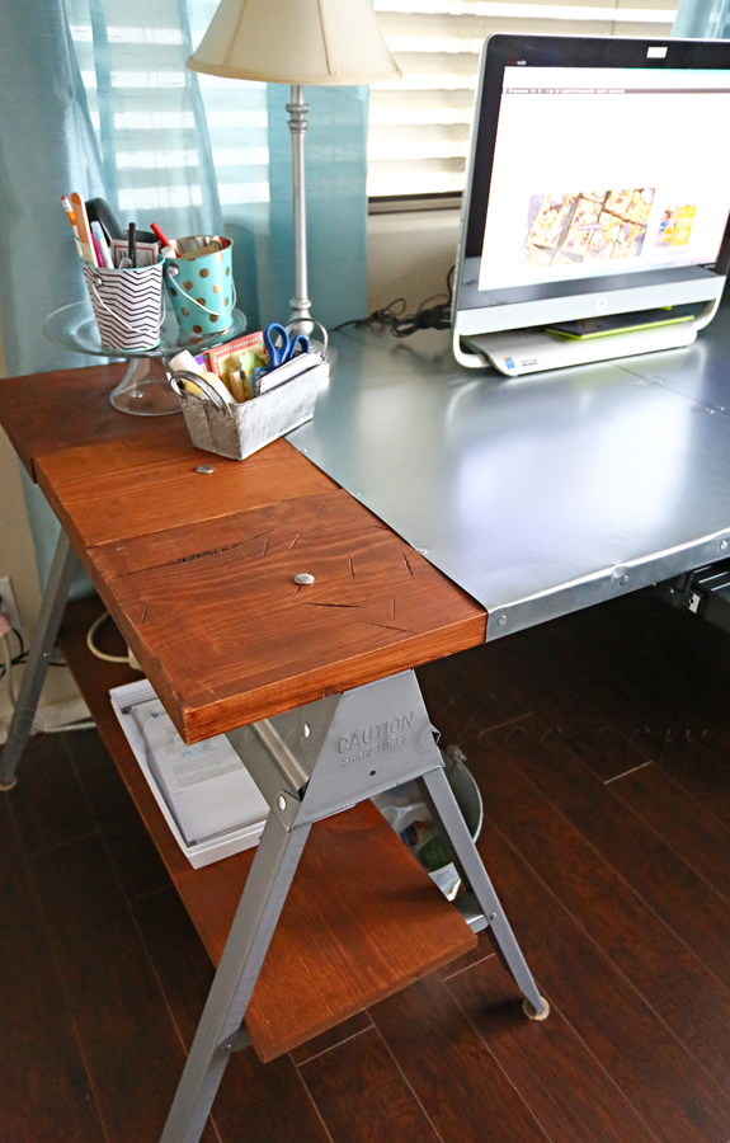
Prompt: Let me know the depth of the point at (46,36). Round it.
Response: The point at (46,36) sits about 1.5 m away.

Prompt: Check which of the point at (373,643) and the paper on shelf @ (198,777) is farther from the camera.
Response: The paper on shelf @ (198,777), it's more distant.

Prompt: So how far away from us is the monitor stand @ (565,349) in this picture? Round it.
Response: 1.7 m or so.

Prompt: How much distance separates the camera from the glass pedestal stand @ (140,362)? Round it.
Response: 1.6 m or so.

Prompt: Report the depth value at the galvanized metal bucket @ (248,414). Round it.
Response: Looks like 1.4 m.

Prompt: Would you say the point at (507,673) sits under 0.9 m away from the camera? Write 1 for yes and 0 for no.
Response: 0

